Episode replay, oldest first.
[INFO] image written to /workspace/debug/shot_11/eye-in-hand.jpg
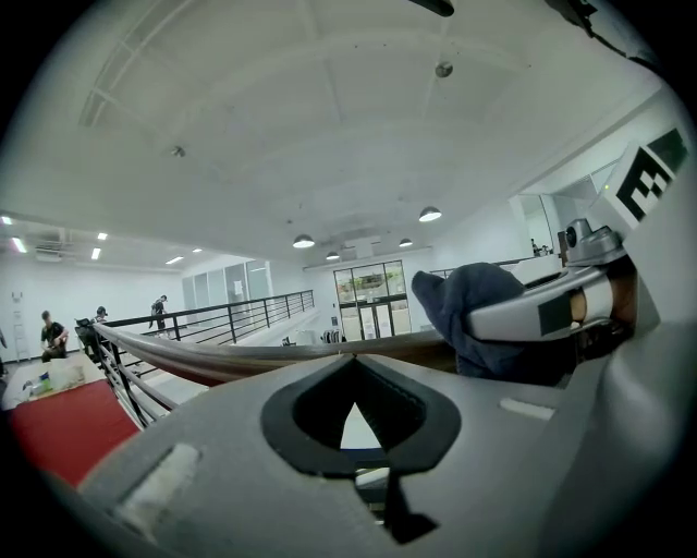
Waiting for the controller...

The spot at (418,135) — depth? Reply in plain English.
The depth is 2.45 metres.

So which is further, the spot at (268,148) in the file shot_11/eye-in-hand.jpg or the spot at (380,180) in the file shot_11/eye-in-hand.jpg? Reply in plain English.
The spot at (380,180) in the file shot_11/eye-in-hand.jpg is more distant.

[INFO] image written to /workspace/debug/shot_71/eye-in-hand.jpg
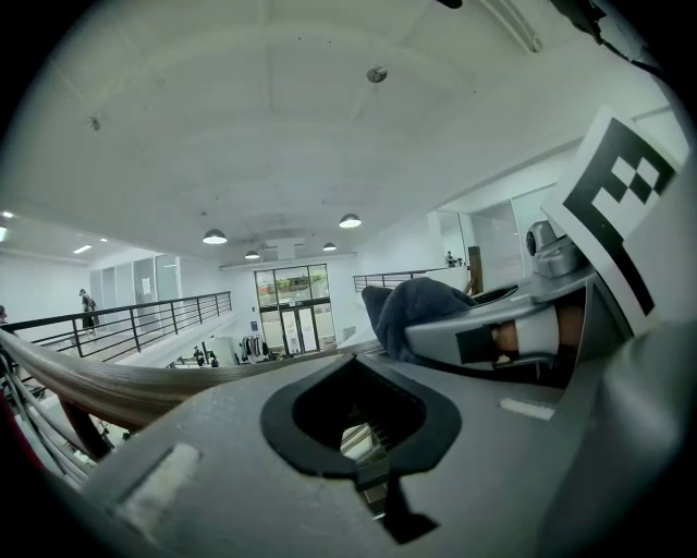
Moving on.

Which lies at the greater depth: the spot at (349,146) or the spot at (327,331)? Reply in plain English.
The spot at (327,331) is further.

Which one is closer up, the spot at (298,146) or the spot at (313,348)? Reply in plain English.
the spot at (298,146)

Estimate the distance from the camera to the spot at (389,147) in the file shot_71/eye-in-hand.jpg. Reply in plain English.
The camera is 2.86 metres from the spot at (389,147) in the file shot_71/eye-in-hand.jpg.

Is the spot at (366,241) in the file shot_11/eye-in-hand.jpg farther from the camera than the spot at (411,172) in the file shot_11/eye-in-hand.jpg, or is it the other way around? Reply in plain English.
The spot at (366,241) in the file shot_11/eye-in-hand.jpg is further away.

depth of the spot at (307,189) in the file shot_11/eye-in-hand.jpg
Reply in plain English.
It's 3.72 metres away.

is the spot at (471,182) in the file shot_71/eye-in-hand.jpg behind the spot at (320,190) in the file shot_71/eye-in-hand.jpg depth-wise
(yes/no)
no

